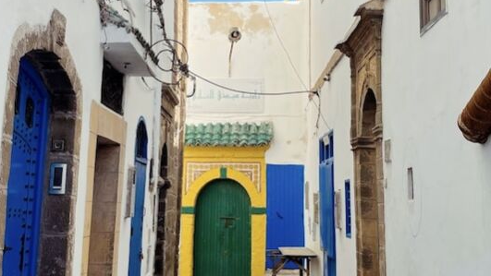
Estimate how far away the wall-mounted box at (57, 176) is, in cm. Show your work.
Edge pixels: (59, 163), (56, 194)
Real span ≈ 21.6 cm
Span in the image = sqrt((59 - 56)^2 + (194 - 163)^2) = 31 px
Focal length ≈ 630 px
Distance from the camera = focal length * real span / span in the image = 630 * 21.6 / 31 = 439.0 cm
